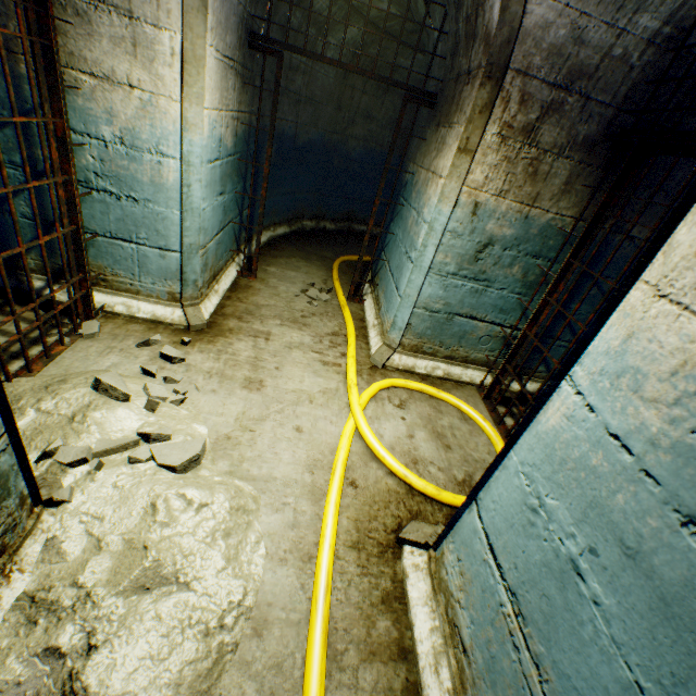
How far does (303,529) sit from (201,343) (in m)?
1.73

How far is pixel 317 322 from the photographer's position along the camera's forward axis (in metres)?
3.61

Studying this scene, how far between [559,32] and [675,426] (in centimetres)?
238

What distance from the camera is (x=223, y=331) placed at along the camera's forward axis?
3.05 meters

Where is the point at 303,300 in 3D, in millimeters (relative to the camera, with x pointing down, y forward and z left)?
(-537, 3949, 500)

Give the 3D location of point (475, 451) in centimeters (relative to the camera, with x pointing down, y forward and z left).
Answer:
(78, 260, -95)

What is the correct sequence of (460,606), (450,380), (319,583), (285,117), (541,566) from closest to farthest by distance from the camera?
(541,566)
(460,606)
(319,583)
(450,380)
(285,117)

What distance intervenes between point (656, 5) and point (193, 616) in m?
3.68

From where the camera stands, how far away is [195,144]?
7.68 ft

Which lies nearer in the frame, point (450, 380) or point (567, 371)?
point (567, 371)

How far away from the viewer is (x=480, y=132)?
231cm

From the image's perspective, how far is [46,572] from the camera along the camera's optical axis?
4.34ft

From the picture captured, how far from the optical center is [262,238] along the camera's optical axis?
16.8 feet

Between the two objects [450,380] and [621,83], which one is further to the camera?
[450,380]

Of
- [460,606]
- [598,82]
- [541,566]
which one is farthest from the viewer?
[598,82]

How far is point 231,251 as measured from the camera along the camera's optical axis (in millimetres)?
3881

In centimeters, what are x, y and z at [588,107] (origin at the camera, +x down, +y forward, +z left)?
(-155, 223, -155)

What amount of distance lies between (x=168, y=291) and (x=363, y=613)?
102 inches

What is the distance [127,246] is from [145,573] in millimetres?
2260

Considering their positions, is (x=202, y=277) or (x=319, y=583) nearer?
(x=319, y=583)

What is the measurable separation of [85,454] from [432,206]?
8.89 ft

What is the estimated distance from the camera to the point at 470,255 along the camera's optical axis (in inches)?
108

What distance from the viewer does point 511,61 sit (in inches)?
82.6
